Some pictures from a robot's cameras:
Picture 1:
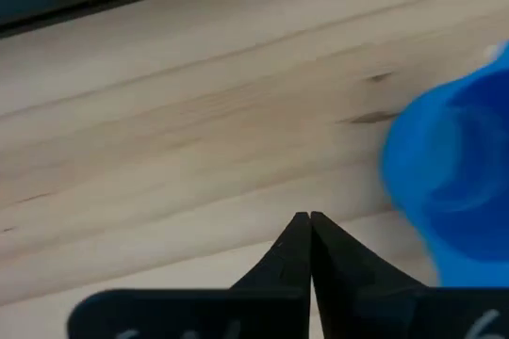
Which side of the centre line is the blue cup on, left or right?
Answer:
right
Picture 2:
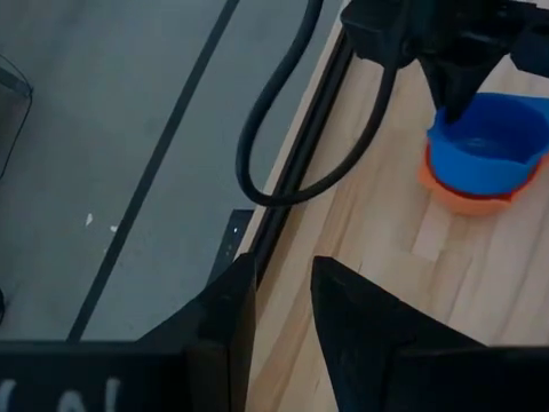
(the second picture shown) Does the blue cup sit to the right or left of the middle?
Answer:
right
